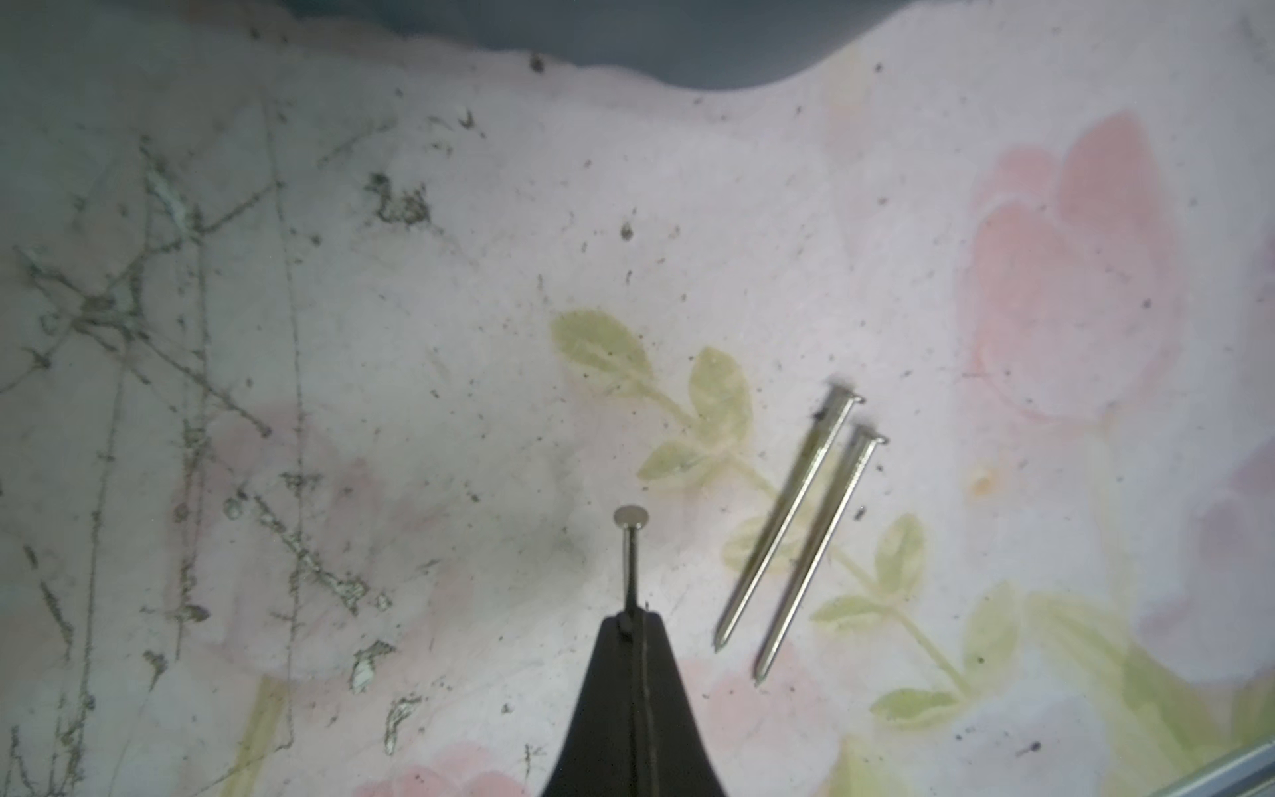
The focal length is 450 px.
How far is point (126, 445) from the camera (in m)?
0.10
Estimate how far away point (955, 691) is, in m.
0.13
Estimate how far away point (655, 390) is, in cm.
10.6
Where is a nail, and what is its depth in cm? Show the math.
Position in the image: (865, 441)
Endpoints: (768, 634), (873, 430)
Size in pixels = √((873 - 768)² + (634 - 430)²) = 229 px
True size ≈ 6.0 cm
Distance = focal length × true size / size in pixels = 450 × 6.0 / 229 = 11.8 cm
